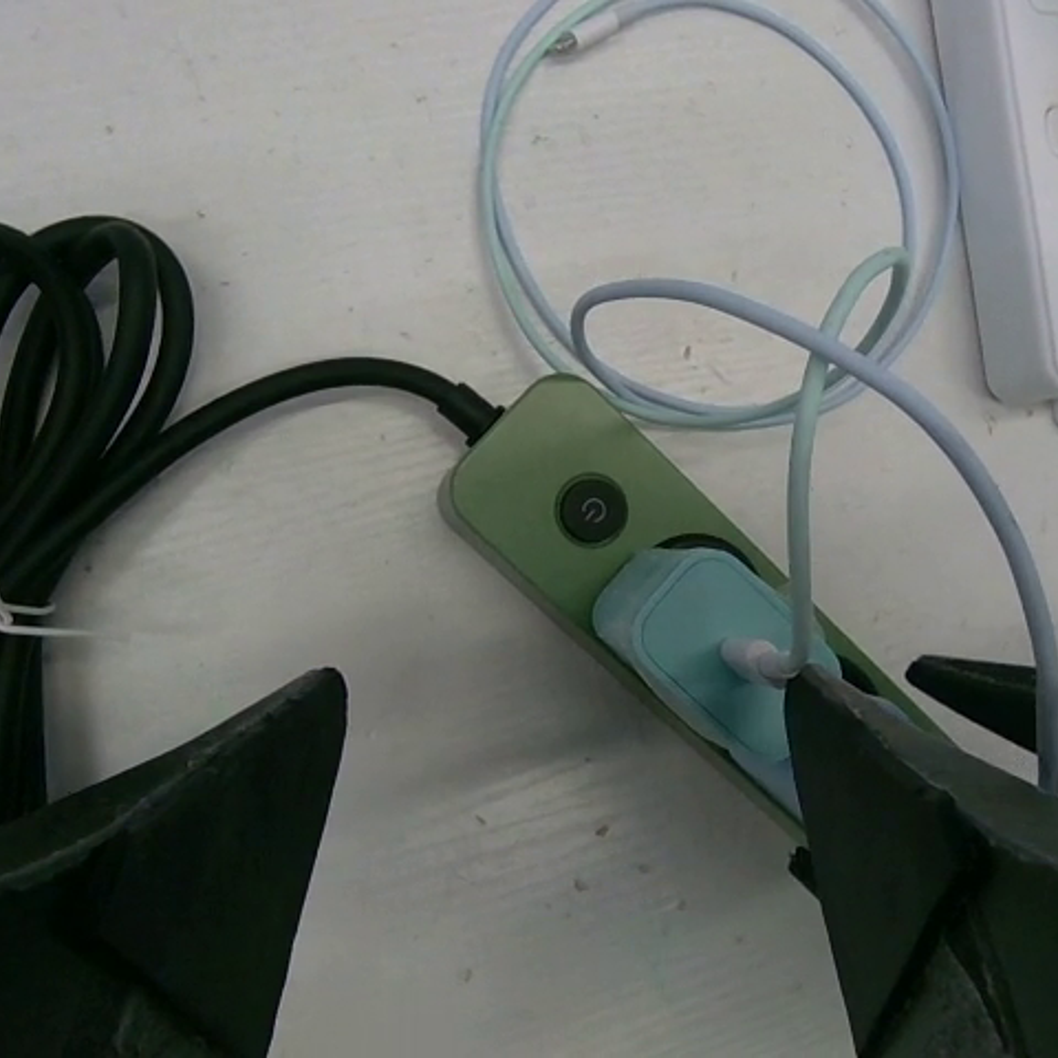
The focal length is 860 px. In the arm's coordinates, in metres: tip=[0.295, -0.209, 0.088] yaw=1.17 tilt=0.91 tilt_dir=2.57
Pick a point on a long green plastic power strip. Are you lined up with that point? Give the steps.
Long green plastic power strip: at (514, 472)
Spot straight below the gripper: (512, 643)
Error right in the image ≈ -0.003 m
Error up in the image ≈ 0.041 m
Image right, in the arm's axes = (cos(yaw), sin(yaw)) = (cos(1.17), sin(1.17)) = (0.390, 0.921)
Image up, in the arm's axes = (-sin(yaw), cos(yaw)) = (-0.921, 0.390)
Move = error right · image right + error up · image up = -0.003 · (0.390, 0.921) + 0.041 · (-0.921, 0.390) = (-0.039, 0.013) m
Goal = tip + move = (0.295, -0.209) + (-0.039, 0.013) = (0.256, -0.196) m
Distance to move = √((-0.039)² + 0.013²) = 0.041 m
Lined up (within 0.02 m)? 0.041 ≥ 0.02, so no
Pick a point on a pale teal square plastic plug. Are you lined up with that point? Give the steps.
Pale teal square plastic plug: at (699, 649)
Spot straight below the gripper: (512, 643)
Error right in the image ≈ 0.028 m
Error up in the image ≈ 0.004 m
Image right, in the arm's axes = (cos(yaw), sin(yaw)) = (cos(1.17), sin(1.17)) = (0.390, 0.921)
Image up, in the arm's axes = (-sin(yaw), cos(yaw)) = (-0.921, 0.390)
Move = error right · image right + error up · image up = 0.028 · (0.390, 0.921) + 0.004 · (-0.921, 0.390) = (0.007, 0.027) m
Goal = tip + move = (0.295, -0.209) + (0.007, 0.027) = (0.302, -0.182) m
Distance to move = √(0.007² + 0.027²) = 0.028 m
Lined up (within 0.02 m)? 0.028 ≥ 0.02, so no
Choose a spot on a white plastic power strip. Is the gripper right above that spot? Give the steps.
White plastic power strip: at (1019, 221)
Spot straight below the gripper: (512, 643)
Error right in the image ≈ 0.137 m
Error up in the image ≈ 0.118 m
Image right, in the arm's axes = (cos(yaw), sin(yaw)) = (cos(1.17), sin(1.17)) = (0.390, 0.921)
Image up, in the arm's axes = (-sin(yaw), cos(yaw)) = (-0.921, 0.390)
Move = error right · image right + error up · image up = 0.137 · (0.390, 0.921) + 0.118 · (-0.921, 0.390) = (-0.055, 0.172) m
Goal = tip + move = (0.295, -0.209) + (-0.055, 0.172) = (0.240, -0.037) m
Distance to move = √((-0.055)² + 0.172²) = 0.181 m
Lined up (within 0.02 m)? 0.181 ≥ 0.02, so no
